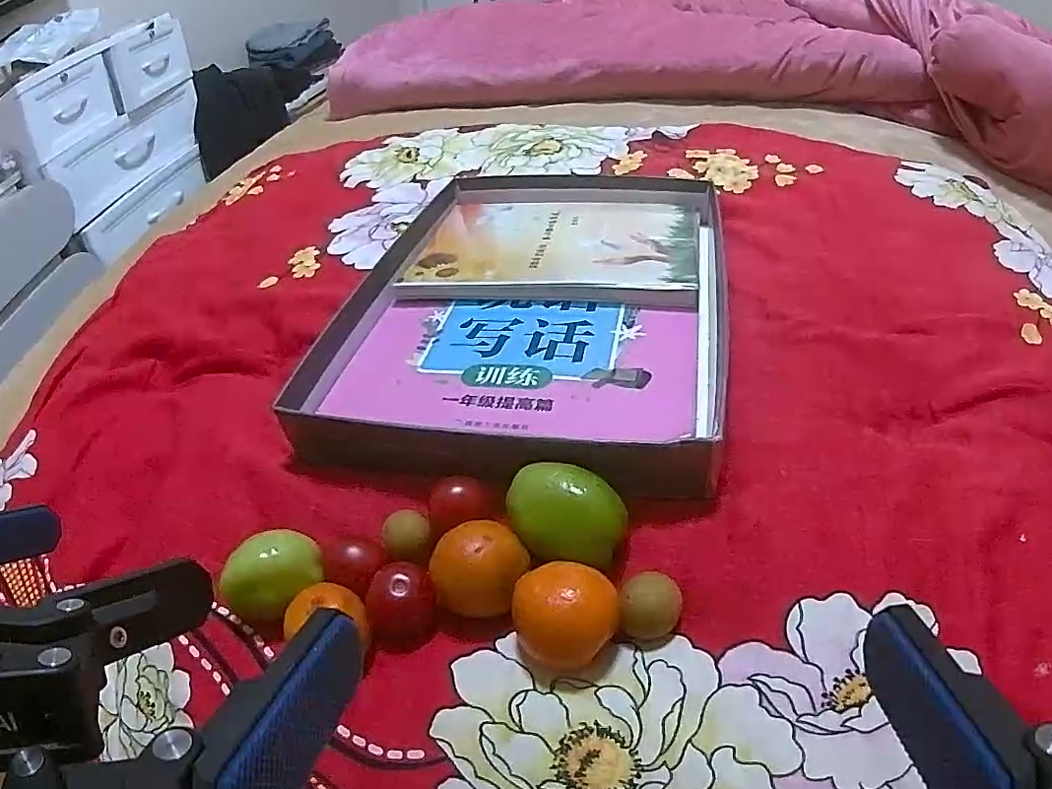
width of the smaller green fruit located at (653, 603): 2.4 cm
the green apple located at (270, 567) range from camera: 22.5 cm
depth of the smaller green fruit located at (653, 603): 22.6 cm
